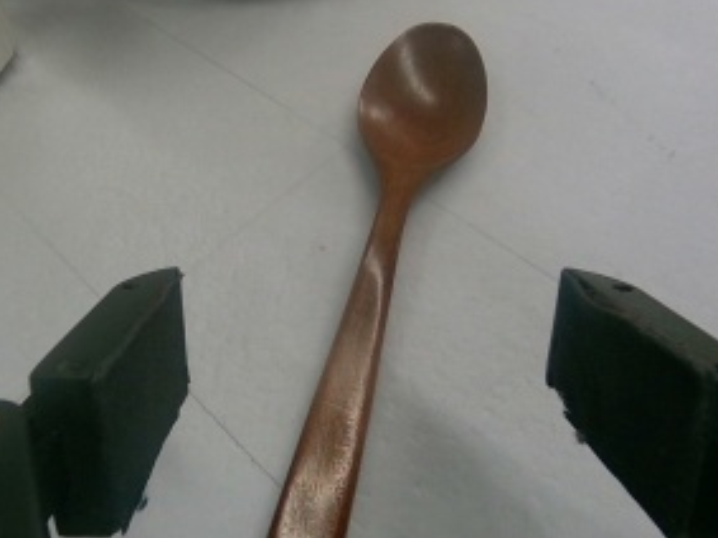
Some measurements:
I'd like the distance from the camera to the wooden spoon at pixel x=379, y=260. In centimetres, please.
I'd estimate 15.5 centimetres.

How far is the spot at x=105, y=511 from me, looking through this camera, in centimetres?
Around 6.6 centimetres.

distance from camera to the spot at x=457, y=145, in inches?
The spot at x=457, y=145 sits about 7.0 inches away.

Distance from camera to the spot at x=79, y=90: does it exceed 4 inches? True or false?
true

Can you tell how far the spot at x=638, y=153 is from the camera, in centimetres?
Around 19.3 centimetres.

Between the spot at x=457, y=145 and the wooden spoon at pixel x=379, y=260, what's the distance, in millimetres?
~51 millimetres

